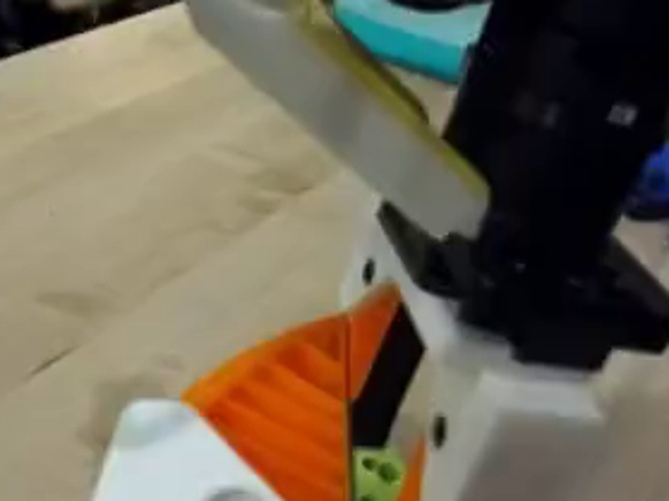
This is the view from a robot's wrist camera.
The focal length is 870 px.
Q: Is the spot at pixel <399, 320> located more distant from the camera compared to the spot at pixel <538, 332>? Format: JSON
A: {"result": true}
Q: How far away does the spot at pixel <154, 353> sit from the point where this was shot? I need it in centimeters. Format: JSON
A: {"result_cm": 43.0}
Q: How far off is the spot at pixel <538, 332> from the spot at pixel <483, 46>? I need it in centimeters. Format: JSON
A: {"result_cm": 7.8}
Q: Say how far the spot at pixel <135, 358> is from the spot at pixel <444, 444>. I need it in centimeters. Format: JSON
A: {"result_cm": 22.6}
Q: Find the distance between the spot at pixel <444, 444> and the camera. I need it in centimeters. Format: JSON
A: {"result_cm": 23.9}
Q: quick q: the spot at pixel <135, 358> under 20 centimetres from the cam? Format: JSON
A: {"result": false}
